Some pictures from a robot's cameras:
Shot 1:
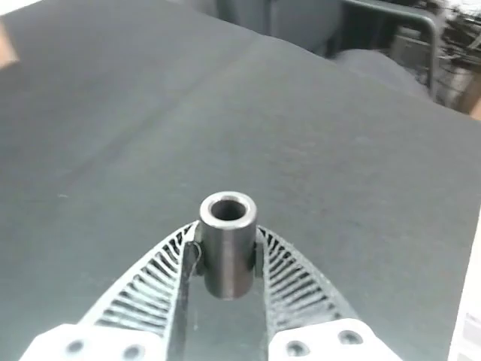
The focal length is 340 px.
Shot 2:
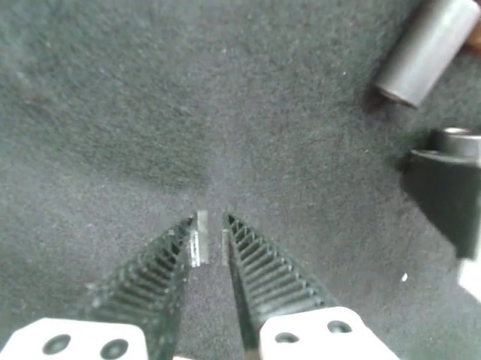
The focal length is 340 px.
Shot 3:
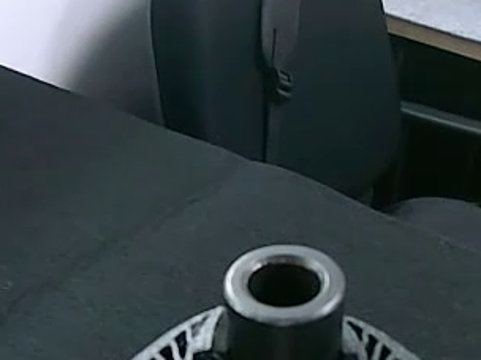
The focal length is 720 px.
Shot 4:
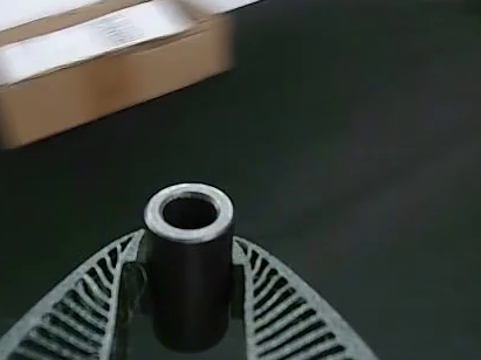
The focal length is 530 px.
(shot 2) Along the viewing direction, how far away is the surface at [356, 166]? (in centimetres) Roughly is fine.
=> 14 cm
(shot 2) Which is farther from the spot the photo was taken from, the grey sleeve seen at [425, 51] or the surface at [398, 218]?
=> The surface at [398, 218]
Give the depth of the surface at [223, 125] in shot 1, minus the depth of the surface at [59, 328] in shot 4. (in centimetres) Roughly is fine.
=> 25 cm
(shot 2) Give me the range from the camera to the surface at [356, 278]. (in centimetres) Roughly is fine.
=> 15 cm
